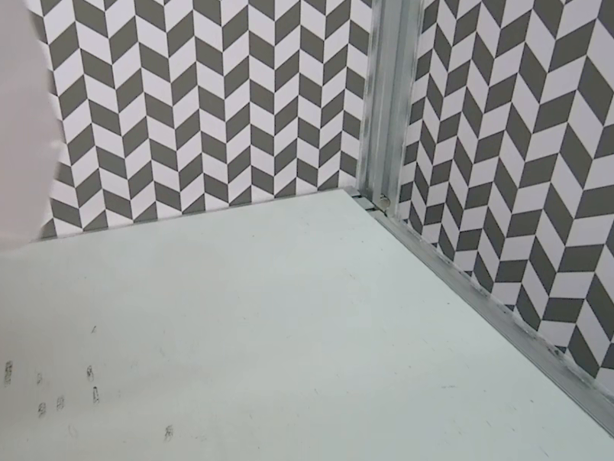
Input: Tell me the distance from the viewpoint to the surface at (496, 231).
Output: 468 millimetres
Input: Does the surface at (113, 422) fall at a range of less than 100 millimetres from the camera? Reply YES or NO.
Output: NO
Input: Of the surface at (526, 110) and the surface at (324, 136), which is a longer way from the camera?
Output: The surface at (324, 136)
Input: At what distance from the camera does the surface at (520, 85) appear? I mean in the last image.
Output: 421 millimetres
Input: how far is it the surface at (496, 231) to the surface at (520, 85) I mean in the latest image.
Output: 111 millimetres
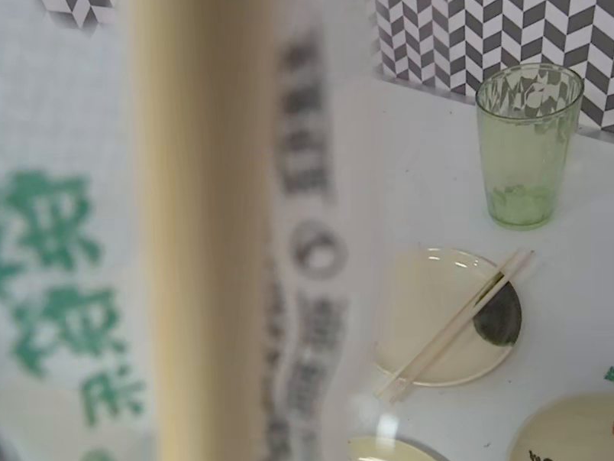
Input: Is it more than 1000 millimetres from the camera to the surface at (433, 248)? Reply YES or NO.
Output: NO
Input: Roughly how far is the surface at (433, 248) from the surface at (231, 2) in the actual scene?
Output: 567 millimetres
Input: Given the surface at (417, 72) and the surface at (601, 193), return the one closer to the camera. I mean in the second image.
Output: The surface at (601, 193)
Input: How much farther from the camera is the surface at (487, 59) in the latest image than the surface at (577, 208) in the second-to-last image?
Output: 311 millimetres
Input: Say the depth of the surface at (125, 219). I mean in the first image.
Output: 471 millimetres
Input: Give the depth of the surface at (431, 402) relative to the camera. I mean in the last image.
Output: 486 millimetres
